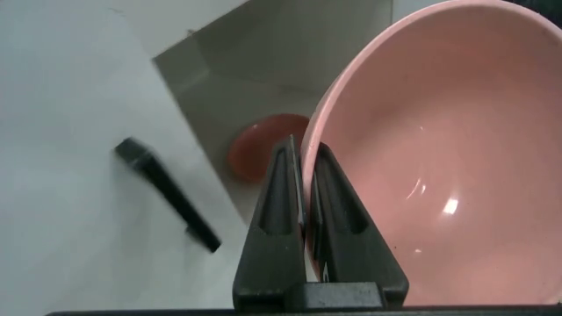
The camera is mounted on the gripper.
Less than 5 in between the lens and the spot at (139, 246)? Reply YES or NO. NO
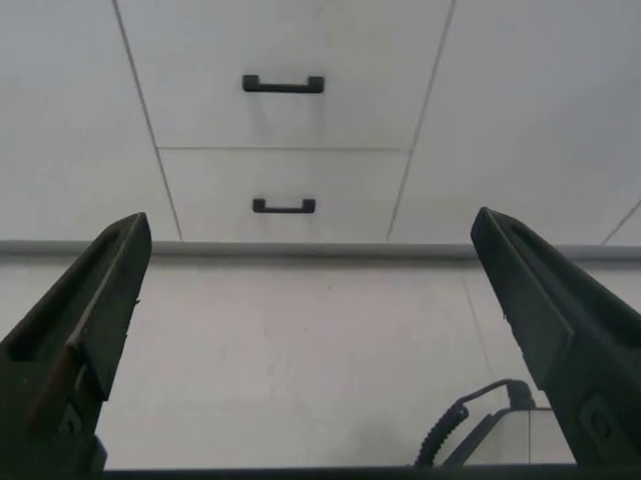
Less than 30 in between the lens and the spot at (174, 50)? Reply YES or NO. YES
